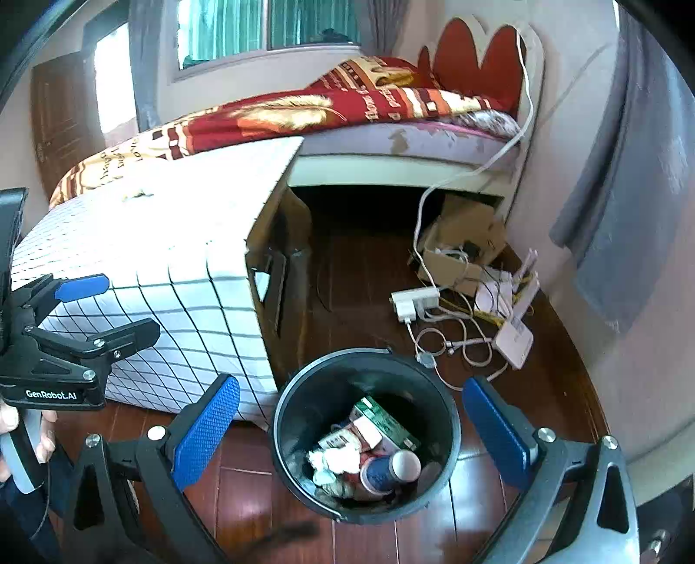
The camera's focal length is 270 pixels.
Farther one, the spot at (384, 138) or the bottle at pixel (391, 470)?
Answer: The spot at (384, 138) is the more distant one.
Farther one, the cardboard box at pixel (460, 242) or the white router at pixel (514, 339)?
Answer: The cardboard box is the more distant one.
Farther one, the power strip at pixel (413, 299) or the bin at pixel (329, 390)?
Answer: The power strip is the more distant one.
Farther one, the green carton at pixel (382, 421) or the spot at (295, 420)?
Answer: The green carton at pixel (382, 421) is the more distant one.
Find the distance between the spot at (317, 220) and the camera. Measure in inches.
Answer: The camera is 42.8 inches from the spot at (317, 220).
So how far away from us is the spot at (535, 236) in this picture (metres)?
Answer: The camera is 0.730 metres from the spot at (535, 236).
